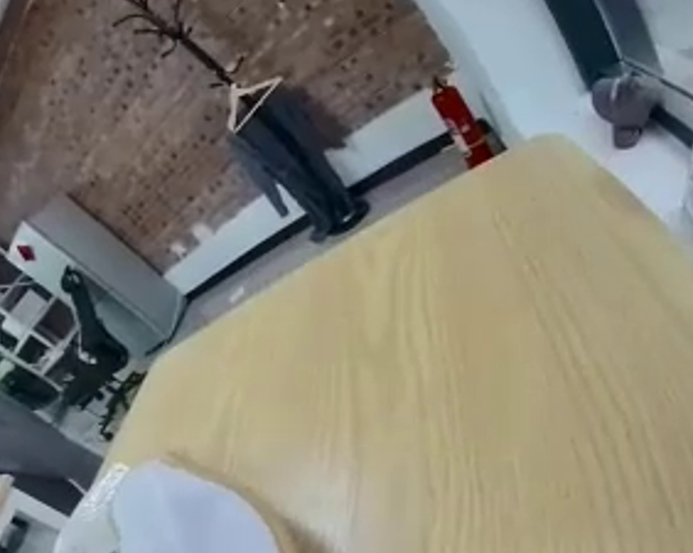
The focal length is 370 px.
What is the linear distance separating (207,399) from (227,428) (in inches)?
2.93

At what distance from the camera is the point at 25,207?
271.5 centimetres

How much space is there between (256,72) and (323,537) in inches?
97.89

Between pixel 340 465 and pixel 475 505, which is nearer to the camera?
pixel 475 505

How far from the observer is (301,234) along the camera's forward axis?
9.217 feet

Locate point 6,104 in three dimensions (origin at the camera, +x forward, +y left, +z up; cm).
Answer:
(216.1, 239.0, 162.2)

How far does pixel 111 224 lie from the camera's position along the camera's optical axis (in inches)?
113.27

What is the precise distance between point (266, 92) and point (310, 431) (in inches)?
83.04

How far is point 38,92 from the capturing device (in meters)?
2.153

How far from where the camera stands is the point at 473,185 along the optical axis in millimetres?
369

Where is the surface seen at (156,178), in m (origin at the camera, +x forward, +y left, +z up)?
(2.639, 1.344, 0.820)

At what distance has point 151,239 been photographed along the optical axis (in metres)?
2.973

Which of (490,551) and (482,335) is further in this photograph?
(482,335)

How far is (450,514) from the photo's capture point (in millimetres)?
157

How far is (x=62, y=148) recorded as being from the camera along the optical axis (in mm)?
2436

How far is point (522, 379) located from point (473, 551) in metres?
0.090

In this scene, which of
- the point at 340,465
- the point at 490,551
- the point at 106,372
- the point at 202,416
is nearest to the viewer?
the point at 490,551

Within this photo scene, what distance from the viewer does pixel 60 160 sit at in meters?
2.501

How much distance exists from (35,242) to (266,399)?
9.800 feet

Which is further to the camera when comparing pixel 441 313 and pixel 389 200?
pixel 389 200

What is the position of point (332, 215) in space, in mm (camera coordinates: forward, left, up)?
(2470, 76, 379)

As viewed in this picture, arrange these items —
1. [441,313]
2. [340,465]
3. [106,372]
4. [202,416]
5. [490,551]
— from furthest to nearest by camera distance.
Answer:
[106,372] → [202,416] → [441,313] → [340,465] → [490,551]

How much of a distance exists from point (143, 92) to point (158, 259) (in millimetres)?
1424
